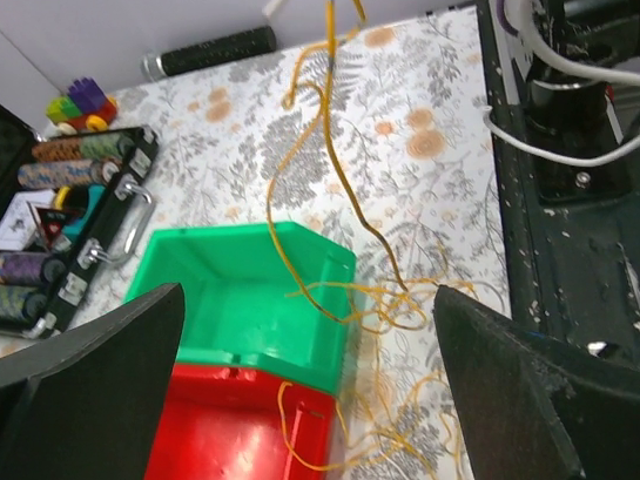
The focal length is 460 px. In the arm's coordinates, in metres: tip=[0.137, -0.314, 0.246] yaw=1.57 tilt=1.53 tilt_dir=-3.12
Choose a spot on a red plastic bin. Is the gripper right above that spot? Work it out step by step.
Red plastic bin: at (222, 461)
Going straight down, the gripper lands at: (416, 450)
Error right in the picture: about -0.151 m
Error up in the picture: about 0.001 m
Picture right, in the arm's axes = (cos(yaw), sin(yaw)) = (cos(1.57), sin(1.57)) = (0.001, 1.000)
Picture up, in the arm's axes = (-sin(yaw), cos(yaw)) = (-1.000, 0.001)
Move = error right * picture right + error up * picture up = -0.151 * (0.001, 1.000) + 0.001 * (-1.000, 0.001) = (-0.001, -0.151) m
Goal = tip + move = (0.137, -0.314) + (-0.001, -0.151) = (0.136, -0.465) m
Distance to move = sqrt((-0.001)^2 + (-0.151)^2) = 0.151 m
Lined up (within 0.02 m)? 0.151 >= 0.02, so no
